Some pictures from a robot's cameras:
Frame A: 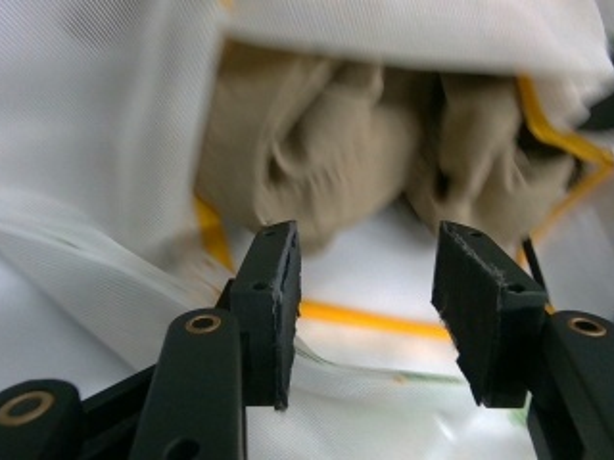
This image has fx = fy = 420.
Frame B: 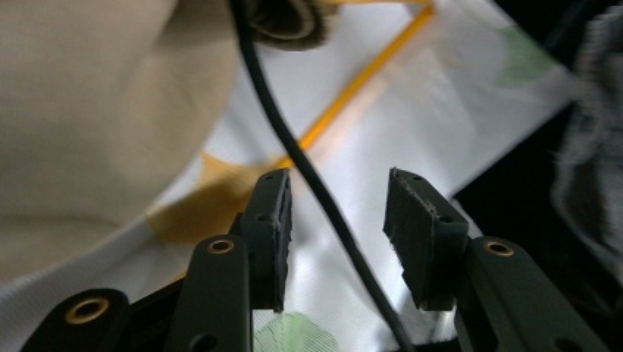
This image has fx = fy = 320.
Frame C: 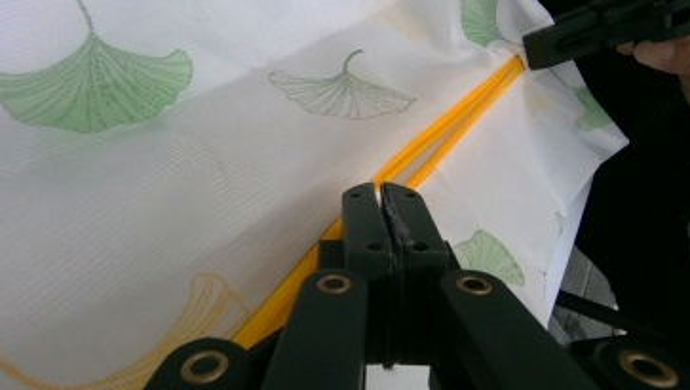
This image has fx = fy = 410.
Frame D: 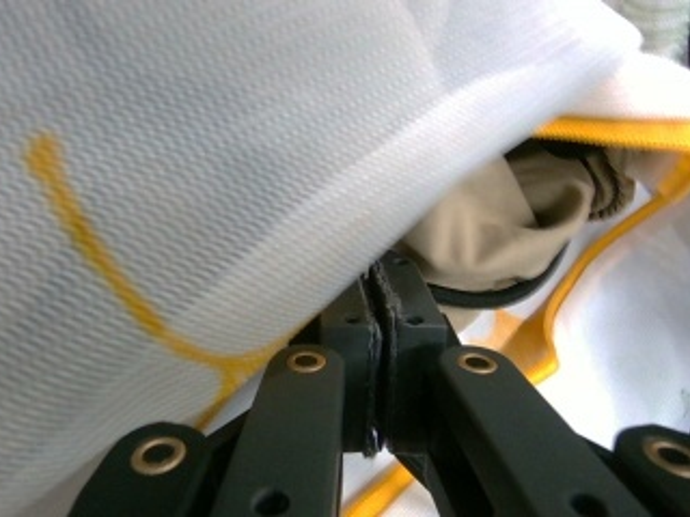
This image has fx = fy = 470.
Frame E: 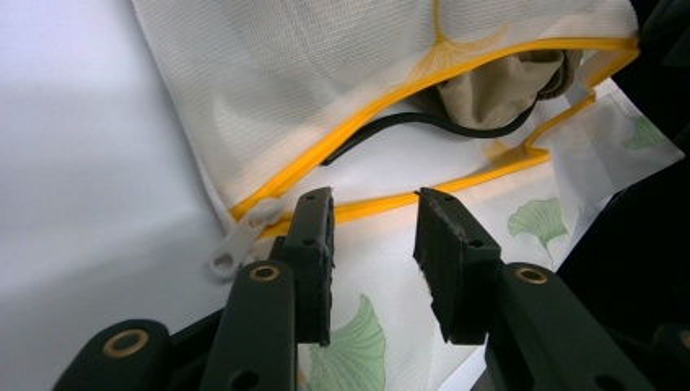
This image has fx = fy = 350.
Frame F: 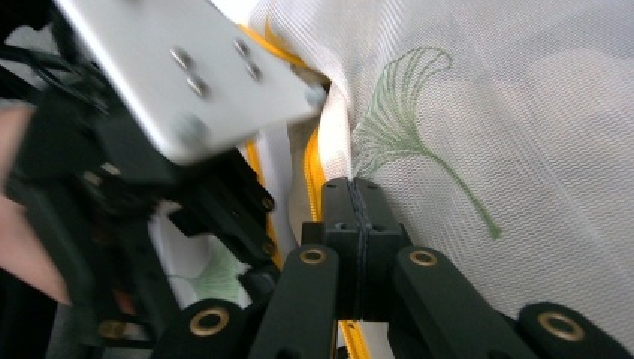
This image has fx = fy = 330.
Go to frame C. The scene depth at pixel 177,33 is 0.15 m.
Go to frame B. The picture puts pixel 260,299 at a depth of 0.08 m.
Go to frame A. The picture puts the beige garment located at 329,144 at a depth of 0.13 m.
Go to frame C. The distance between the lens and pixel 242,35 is 0.17 m.
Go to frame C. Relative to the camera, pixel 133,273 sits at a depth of 0.11 m.
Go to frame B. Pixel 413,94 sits 0.20 m from the camera.
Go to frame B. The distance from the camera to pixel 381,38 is 0.20 m.
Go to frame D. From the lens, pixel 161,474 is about 0.05 m away.
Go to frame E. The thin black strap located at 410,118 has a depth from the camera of 0.18 m.
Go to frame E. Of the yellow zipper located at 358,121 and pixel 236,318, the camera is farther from the yellow zipper located at 358,121.
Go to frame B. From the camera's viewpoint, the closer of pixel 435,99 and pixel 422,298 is pixel 422,298.
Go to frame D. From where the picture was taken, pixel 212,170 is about 0.08 m away.
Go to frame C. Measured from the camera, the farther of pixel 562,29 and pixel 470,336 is pixel 562,29.
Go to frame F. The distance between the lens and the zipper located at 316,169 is 0.16 m.
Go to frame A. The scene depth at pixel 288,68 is 0.10 m.
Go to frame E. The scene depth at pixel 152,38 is 0.12 m.
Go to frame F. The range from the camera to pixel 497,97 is 0.17 m.
